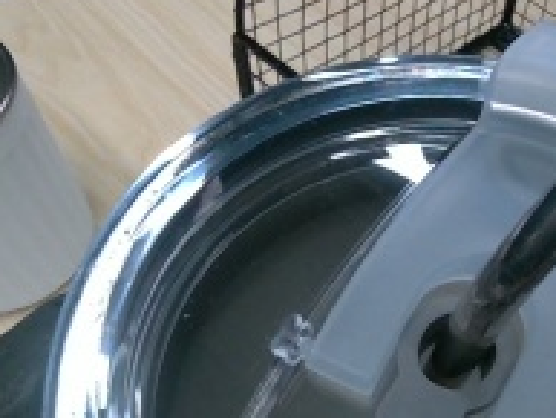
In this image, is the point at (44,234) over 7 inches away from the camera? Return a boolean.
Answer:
True
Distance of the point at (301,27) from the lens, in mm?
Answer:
Somewhere near 429 millimeters.
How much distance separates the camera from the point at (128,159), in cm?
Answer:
The point at (128,159) sits about 36.8 centimeters away.
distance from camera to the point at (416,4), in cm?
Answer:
That's 43.5 centimeters.
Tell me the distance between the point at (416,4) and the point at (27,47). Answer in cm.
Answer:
About 25.5 centimeters apart.
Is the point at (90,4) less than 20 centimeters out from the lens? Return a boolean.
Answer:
False
